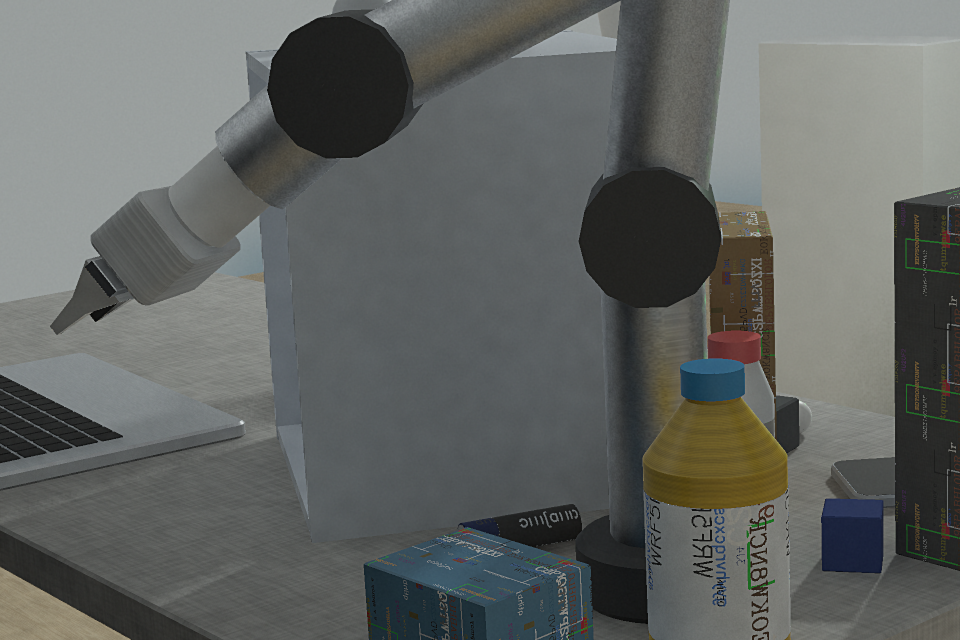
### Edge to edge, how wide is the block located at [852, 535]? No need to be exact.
33 millimeters or so.

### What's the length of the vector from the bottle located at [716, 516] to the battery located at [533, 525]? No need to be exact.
The distance is about 223 millimeters.

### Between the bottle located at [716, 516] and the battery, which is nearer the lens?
The bottle.

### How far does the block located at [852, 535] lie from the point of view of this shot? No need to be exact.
959 millimeters.

